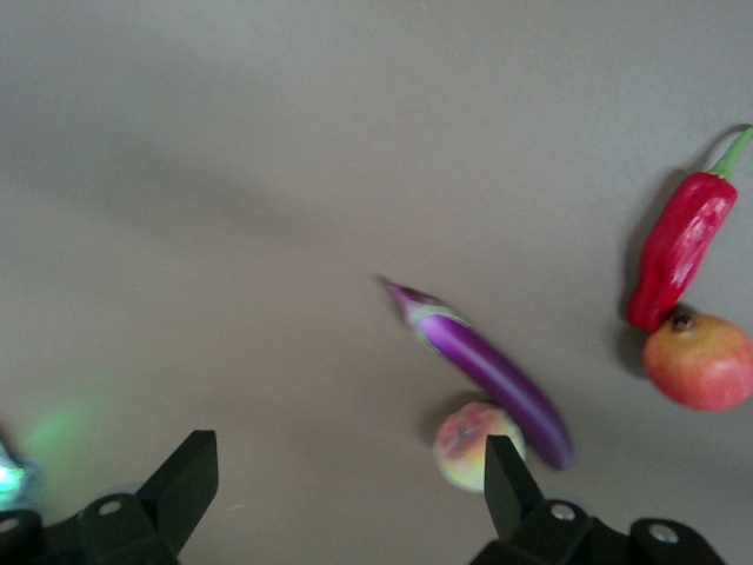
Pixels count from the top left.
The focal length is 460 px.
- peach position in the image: (467, 446)
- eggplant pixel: (487, 370)
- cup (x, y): cup not visible
